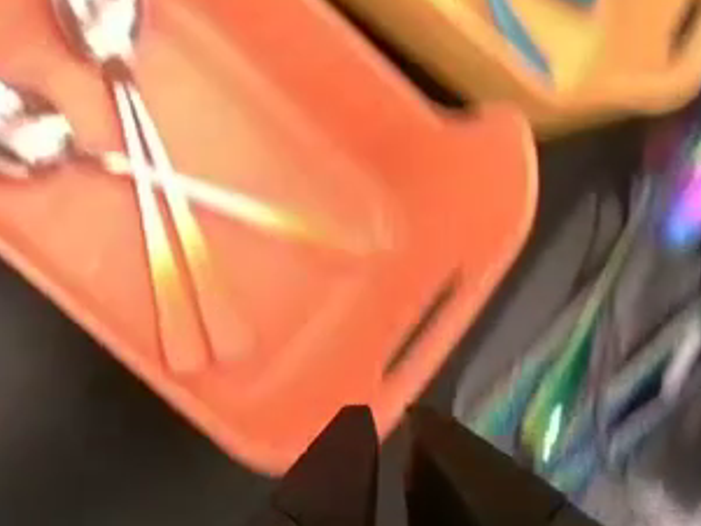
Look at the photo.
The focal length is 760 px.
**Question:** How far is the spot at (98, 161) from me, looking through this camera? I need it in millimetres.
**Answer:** 274 mm

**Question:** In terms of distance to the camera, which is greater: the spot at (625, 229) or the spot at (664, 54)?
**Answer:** the spot at (625, 229)

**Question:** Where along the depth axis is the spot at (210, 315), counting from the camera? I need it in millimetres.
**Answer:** 280 mm

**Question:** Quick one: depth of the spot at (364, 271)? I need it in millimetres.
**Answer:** 307 mm

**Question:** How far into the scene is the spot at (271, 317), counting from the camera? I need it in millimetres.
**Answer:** 291 mm

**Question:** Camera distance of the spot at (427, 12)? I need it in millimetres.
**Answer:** 297 mm

